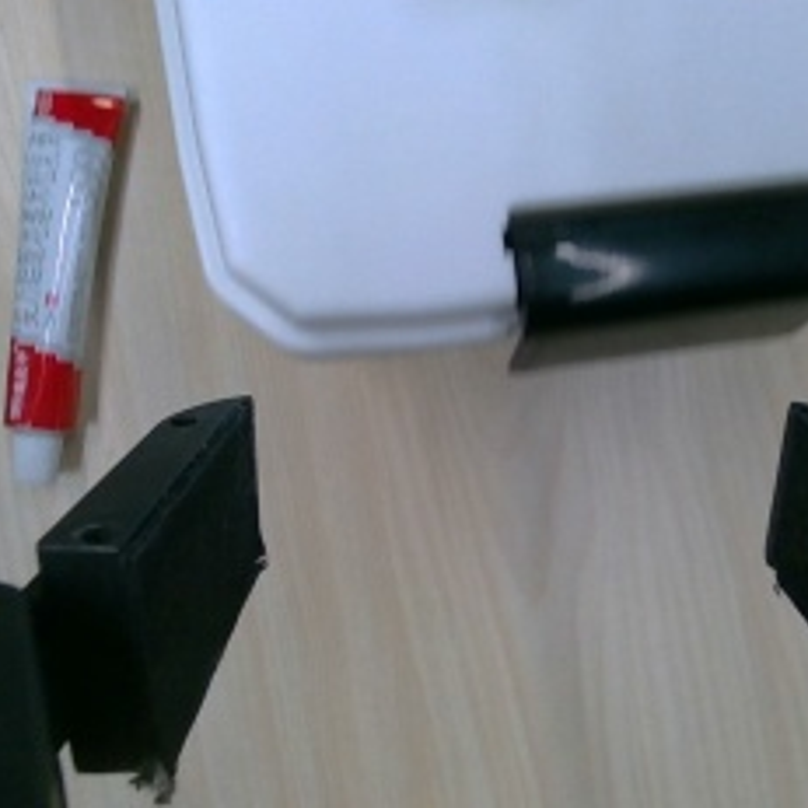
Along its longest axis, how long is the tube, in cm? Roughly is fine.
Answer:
That's around 13 cm.
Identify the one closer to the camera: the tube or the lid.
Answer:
The lid is nearer.
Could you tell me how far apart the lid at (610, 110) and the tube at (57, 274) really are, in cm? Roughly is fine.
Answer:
I get 19 cm.
